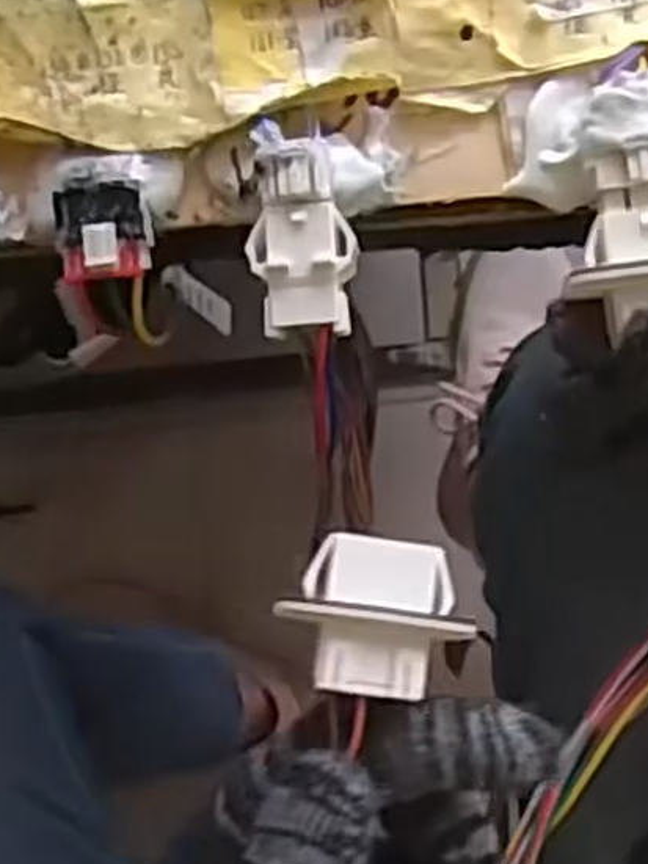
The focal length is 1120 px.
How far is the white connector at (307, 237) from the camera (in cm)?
27.1
